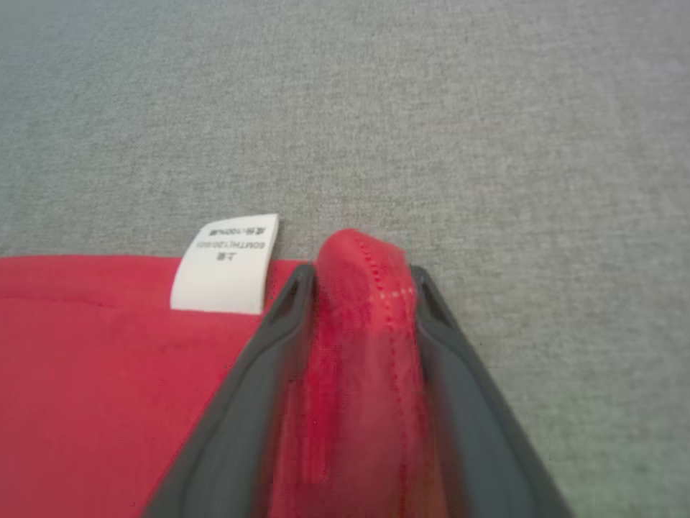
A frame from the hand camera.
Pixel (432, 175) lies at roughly 11 cm from the camera.
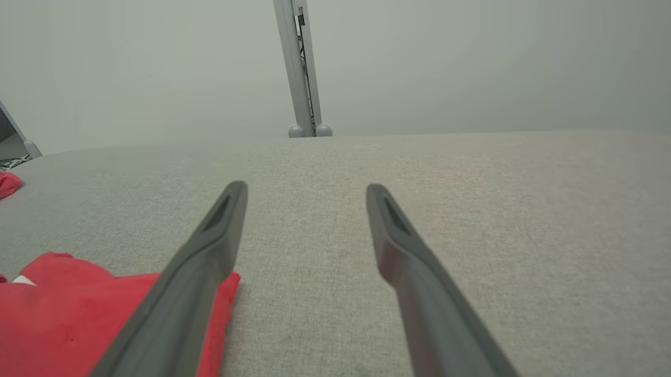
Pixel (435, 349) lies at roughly 6 cm from the camera.
